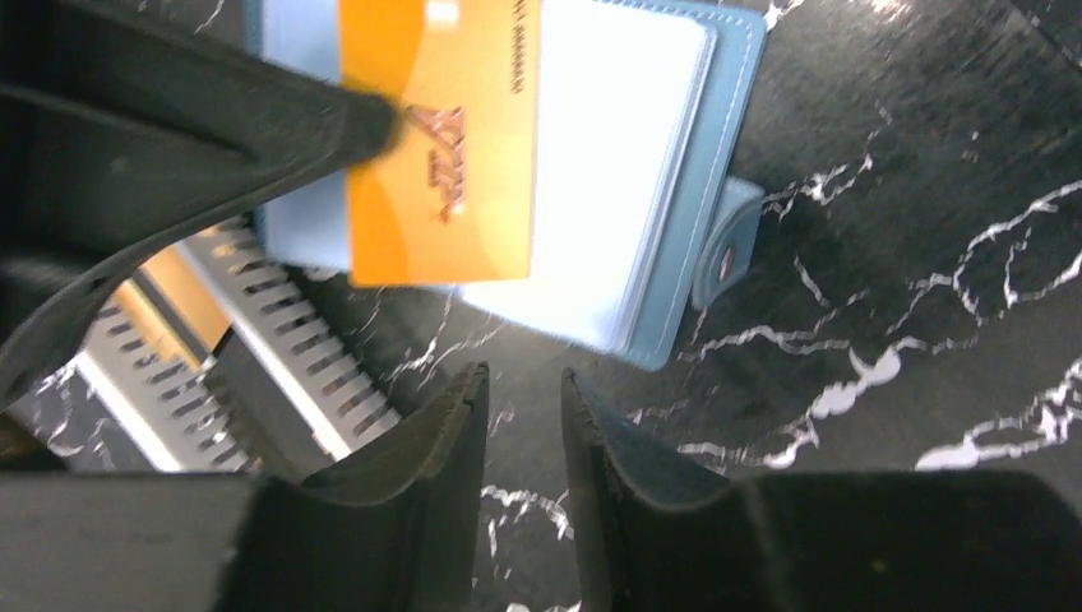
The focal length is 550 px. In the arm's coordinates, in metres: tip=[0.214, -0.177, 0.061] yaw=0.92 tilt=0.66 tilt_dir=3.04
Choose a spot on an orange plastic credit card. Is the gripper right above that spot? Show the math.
Orange plastic credit card: at (439, 142)
Spot straight below the gripper: (562, 335)
Offset right in the image ≈ -0.032 m
Offset up in the image ≈ 0.060 m
Image right, in the arm's axes = (cos(yaw), sin(yaw)) = (cos(0.92), sin(0.92)) = (0.606, 0.796)
Image up, in the arm's axes = (-sin(yaw), cos(yaw)) = (-0.796, 0.606)
Move = offset right · image right + offset up · image up = -0.032 · (0.606, 0.796) + 0.060 · (-0.796, 0.606) = (-0.067, 0.011) m
New position = tip + move = (0.214, -0.177) + (-0.067, 0.011) = (0.147, -0.166) m
Length of the move = √((-0.067)² + 0.011²) = 0.068 m
Lined up (within 0.02 m)? 0.068 ≥ 0.02, so no
